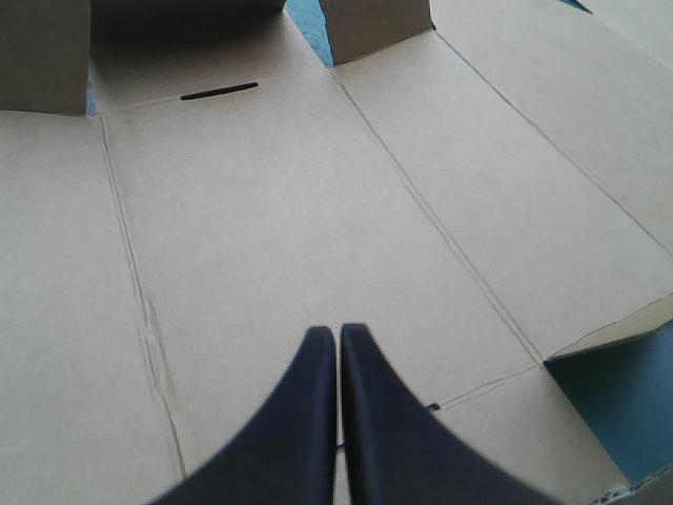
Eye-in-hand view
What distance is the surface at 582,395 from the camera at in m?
0.257 metres

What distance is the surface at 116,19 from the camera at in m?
0.430 metres

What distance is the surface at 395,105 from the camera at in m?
0.403 metres

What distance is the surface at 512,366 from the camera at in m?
0.265 metres

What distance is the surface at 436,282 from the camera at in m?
0.296 metres

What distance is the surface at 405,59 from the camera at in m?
0.445 metres

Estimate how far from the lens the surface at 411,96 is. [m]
0.412 metres

